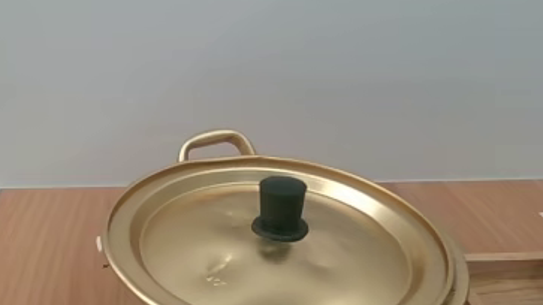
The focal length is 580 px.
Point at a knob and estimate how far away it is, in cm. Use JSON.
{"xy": [278, 223], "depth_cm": 27.5}
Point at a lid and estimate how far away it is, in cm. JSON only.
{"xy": [316, 260], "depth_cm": 26.5}
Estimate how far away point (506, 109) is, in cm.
47.7
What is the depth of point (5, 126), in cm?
46.0
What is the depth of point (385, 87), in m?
0.46
